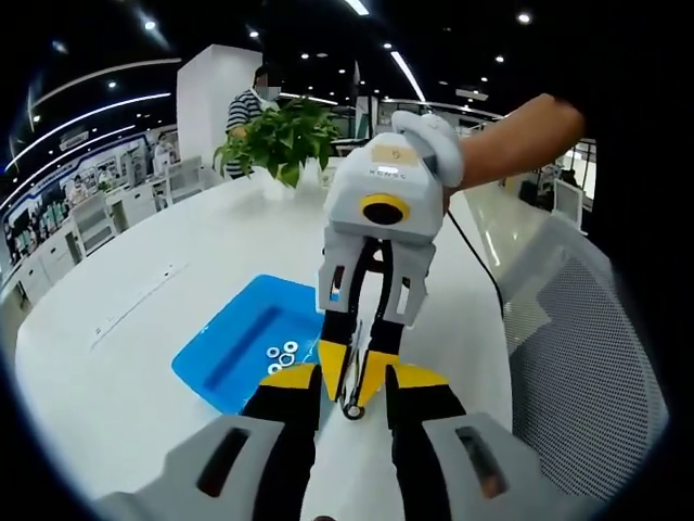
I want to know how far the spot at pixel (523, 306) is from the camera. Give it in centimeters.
29.5 cm
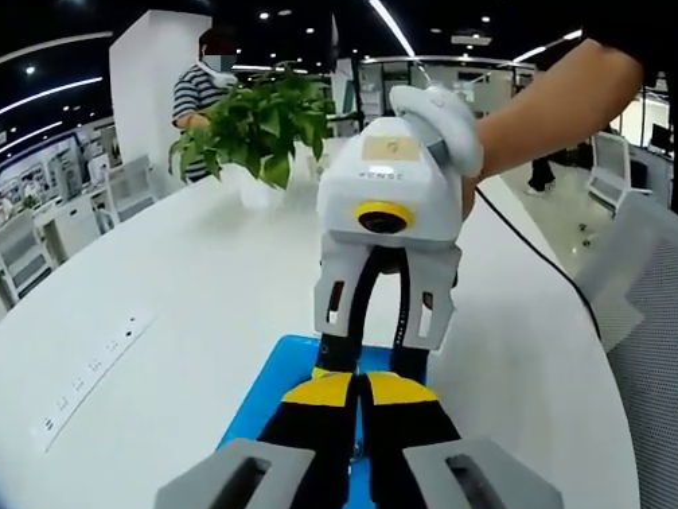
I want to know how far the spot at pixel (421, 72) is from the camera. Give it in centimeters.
477.4 cm
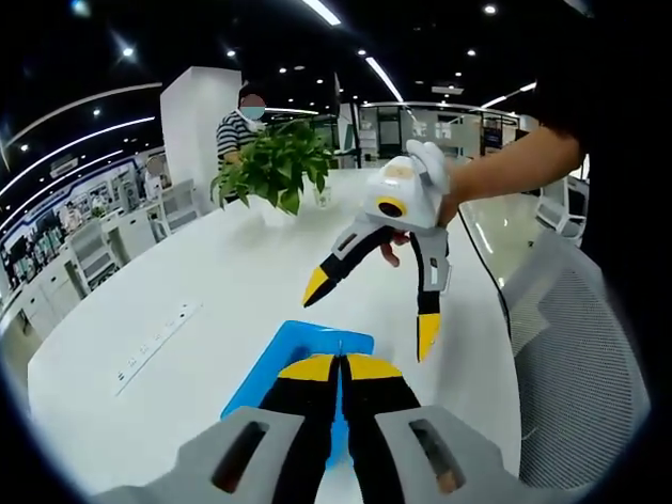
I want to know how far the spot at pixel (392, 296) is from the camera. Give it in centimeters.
39.4 cm
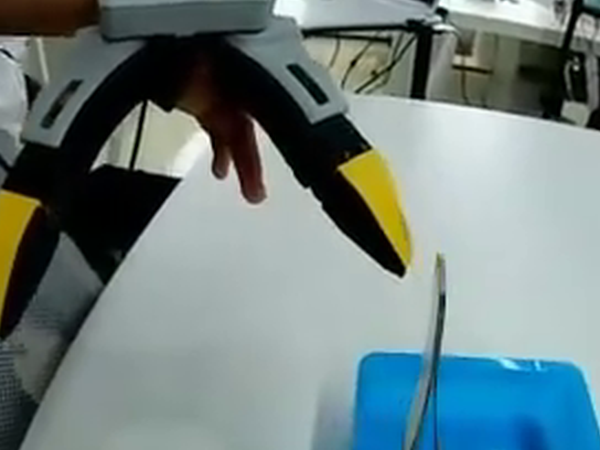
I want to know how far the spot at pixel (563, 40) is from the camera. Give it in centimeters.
157.4 cm
